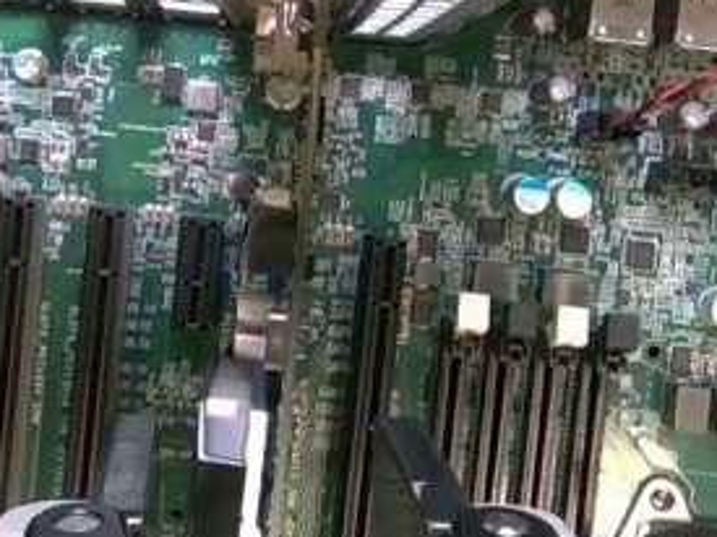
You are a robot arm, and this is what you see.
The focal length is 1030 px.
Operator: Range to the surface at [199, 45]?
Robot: About 9.0 inches.
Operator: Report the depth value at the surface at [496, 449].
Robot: About 9.5 inches.
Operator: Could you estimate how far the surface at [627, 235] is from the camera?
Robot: About 9.5 inches.
